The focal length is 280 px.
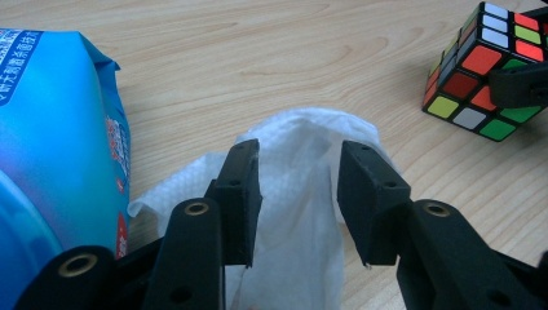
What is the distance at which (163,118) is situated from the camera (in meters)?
0.163

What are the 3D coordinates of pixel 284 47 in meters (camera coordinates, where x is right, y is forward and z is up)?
(0.008, 0.218, 0.084)

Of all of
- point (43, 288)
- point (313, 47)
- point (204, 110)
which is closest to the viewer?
point (43, 288)

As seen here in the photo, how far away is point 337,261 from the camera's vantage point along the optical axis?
4.57 inches

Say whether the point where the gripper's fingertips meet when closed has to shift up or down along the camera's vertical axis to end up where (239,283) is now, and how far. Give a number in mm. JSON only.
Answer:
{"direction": "down", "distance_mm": 40}

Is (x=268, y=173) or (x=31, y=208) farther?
(x=268, y=173)

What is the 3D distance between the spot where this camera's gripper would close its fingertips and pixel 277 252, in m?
0.034

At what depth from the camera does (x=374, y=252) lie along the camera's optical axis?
0.243ft

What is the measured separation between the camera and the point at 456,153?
180mm

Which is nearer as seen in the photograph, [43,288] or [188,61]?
[43,288]

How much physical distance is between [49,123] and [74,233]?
33 millimetres

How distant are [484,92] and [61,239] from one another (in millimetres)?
214

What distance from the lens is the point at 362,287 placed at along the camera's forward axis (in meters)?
0.125

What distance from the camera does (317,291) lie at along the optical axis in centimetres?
10.5

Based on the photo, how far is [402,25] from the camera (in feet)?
0.863

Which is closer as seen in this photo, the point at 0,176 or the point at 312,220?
the point at 0,176

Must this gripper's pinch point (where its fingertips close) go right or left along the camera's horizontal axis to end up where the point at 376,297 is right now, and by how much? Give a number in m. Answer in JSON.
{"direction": "right", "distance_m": 0.036}

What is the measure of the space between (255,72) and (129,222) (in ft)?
0.410

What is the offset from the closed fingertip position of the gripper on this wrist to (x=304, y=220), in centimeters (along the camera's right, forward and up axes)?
(0.4, 1.2, -2.2)

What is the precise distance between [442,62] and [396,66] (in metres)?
0.035

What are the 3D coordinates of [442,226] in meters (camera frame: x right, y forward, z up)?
(0.037, 0.061, -0.016)

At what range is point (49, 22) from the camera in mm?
198

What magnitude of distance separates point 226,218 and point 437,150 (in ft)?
0.515

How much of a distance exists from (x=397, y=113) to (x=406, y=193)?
13.9 cm

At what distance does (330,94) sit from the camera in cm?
19.4

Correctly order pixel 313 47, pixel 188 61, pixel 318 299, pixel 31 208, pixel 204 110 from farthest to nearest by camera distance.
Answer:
1. pixel 313 47
2. pixel 188 61
3. pixel 204 110
4. pixel 318 299
5. pixel 31 208

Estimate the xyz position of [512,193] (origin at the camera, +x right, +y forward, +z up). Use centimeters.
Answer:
(14.3, 16.7, -2.3)
